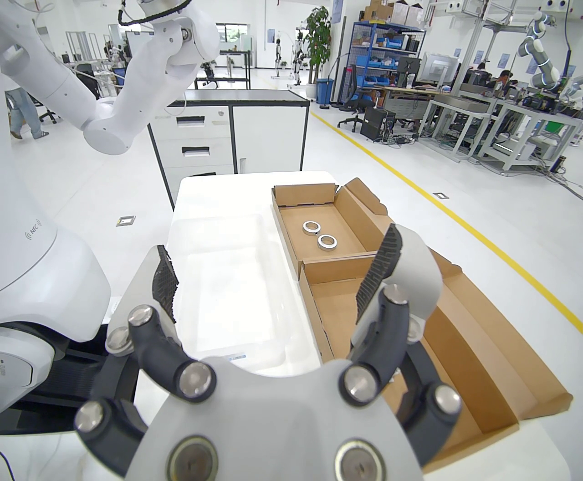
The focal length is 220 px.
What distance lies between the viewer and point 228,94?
1090 mm

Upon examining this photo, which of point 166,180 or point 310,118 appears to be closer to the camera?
point 166,180

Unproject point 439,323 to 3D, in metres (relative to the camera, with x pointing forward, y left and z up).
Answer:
(0.367, -0.278, -0.161)

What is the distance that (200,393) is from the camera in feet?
0.183

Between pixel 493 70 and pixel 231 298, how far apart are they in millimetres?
5642

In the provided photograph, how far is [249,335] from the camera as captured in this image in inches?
15.31

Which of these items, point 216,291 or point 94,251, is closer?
point 216,291

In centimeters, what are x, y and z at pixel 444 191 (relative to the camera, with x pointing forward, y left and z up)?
(232.2, -180.3, 42.8)

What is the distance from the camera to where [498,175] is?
275.9 centimetres

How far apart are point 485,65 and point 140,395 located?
5.824m

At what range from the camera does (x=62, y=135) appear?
122.26 inches

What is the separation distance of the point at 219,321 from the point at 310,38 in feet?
20.574

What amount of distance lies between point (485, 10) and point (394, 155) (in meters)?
2.632

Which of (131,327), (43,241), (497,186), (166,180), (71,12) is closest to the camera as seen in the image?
(131,327)

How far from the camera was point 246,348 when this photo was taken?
37.0 centimetres

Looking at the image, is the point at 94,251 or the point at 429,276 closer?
the point at 429,276

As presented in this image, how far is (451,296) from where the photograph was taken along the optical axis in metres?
0.501

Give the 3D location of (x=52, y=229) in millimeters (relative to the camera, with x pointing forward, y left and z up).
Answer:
(359, 387, 2)

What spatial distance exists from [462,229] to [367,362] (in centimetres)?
233.5

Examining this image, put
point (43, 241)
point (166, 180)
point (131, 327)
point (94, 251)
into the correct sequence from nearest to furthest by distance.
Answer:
point (131, 327), point (43, 241), point (166, 180), point (94, 251)

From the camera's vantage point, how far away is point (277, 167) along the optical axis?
1.211 m

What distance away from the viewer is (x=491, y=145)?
122.43 inches

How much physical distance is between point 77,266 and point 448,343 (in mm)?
652
